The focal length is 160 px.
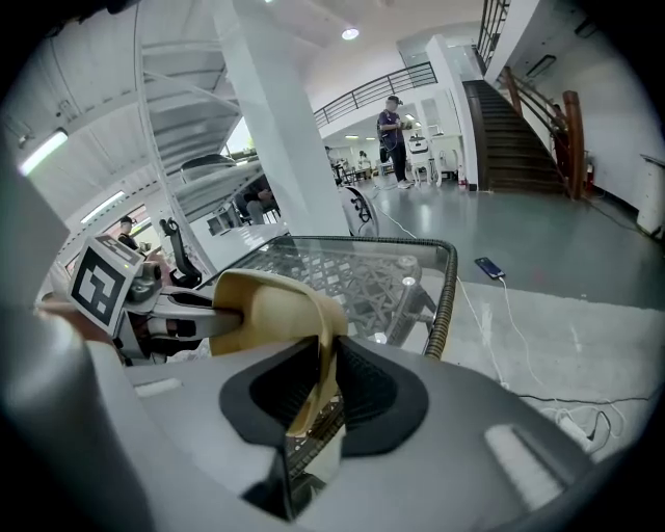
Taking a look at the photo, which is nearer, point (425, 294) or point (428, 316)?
point (428, 316)

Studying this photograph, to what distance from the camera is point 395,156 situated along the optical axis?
2271 mm

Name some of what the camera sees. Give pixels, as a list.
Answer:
- phone (488, 269)

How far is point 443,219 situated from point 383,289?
122.0 centimetres

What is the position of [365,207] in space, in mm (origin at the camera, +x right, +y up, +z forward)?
(208, 336, 921)

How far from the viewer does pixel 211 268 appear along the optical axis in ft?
1.955

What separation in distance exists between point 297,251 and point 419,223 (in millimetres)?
1070

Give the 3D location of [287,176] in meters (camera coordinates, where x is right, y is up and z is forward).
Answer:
(-0.189, 0.369, 0.613)

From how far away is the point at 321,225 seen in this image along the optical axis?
2.433ft

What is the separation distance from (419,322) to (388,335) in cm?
4.1

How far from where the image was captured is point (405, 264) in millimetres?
255

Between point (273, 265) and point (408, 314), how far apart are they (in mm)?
371

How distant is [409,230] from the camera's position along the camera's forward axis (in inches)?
42.77

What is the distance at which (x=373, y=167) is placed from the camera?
195.30 inches

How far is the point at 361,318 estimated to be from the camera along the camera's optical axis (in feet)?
0.658

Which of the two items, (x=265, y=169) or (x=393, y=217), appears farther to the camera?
(x=393, y=217)

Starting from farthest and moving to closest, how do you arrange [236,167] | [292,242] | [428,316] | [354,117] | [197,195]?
[354,117], [197,195], [236,167], [292,242], [428,316]

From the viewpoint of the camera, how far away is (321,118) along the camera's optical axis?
515.6 centimetres
